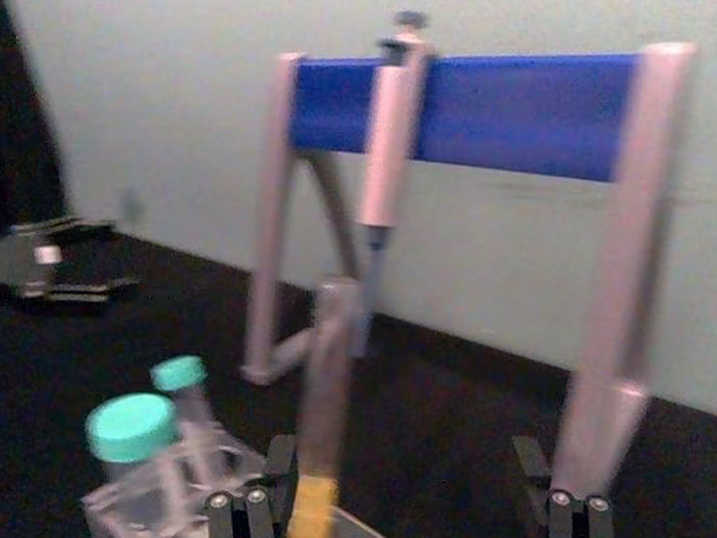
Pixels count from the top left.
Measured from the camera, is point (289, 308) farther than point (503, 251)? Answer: Yes.
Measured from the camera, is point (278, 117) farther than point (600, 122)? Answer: Yes.
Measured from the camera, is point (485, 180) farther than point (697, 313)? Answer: Yes.
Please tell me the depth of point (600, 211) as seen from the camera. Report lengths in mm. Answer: 418
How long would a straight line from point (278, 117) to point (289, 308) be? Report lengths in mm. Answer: 248
